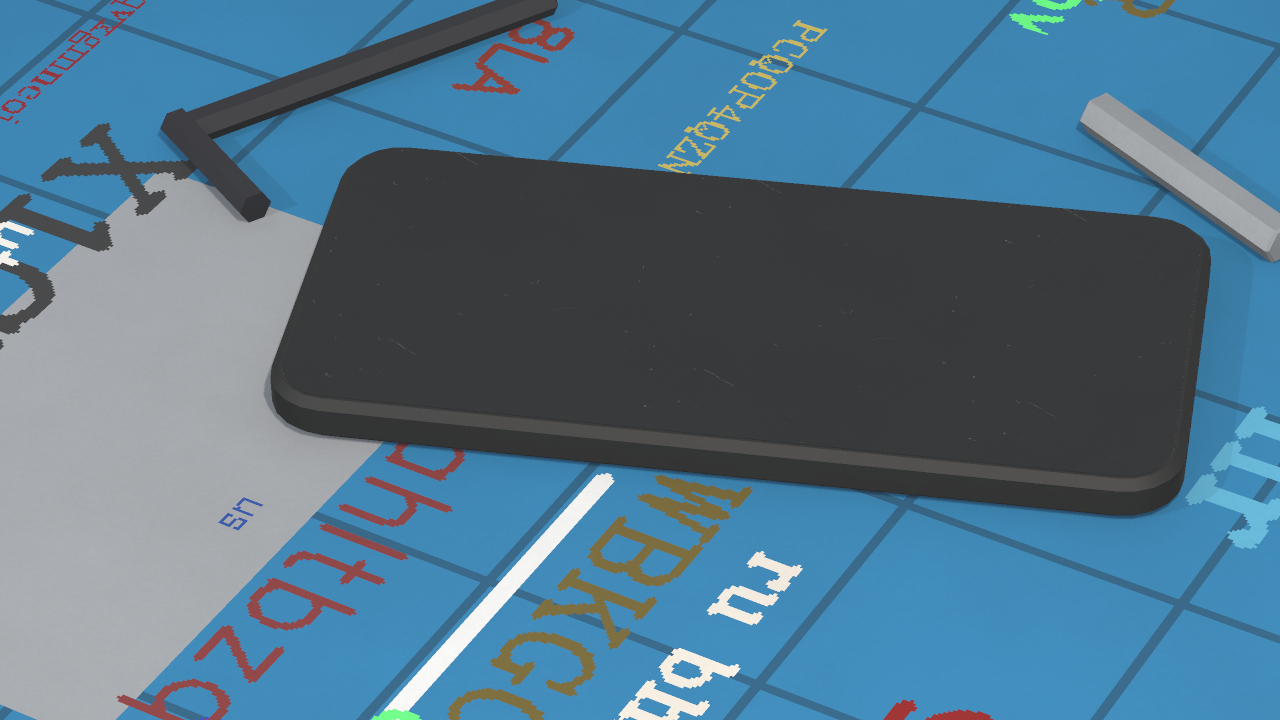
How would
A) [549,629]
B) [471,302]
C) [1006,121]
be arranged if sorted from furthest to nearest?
[1006,121] > [471,302] > [549,629]

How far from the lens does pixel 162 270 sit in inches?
32.91

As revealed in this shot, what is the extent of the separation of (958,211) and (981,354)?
0.131 feet

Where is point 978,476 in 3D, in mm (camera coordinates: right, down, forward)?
(55, 19, 780)

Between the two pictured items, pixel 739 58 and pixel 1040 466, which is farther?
pixel 739 58

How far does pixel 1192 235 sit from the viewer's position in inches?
32.55

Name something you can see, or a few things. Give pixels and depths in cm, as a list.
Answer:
- phone [751,330]: 80.8 cm

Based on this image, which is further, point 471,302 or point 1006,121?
point 1006,121

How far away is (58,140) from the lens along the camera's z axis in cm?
86.6

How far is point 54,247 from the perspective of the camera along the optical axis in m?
0.842

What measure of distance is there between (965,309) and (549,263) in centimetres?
7.2

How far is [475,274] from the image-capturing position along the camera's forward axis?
0.821 meters

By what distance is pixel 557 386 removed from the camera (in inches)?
31.36

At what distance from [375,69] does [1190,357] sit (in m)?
0.169

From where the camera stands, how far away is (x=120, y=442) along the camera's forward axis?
0.799 meters

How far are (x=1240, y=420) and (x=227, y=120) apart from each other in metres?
0.194

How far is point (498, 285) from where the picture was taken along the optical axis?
0.818m

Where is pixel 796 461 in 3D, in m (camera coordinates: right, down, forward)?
(0.026, 0.017, 0.784)
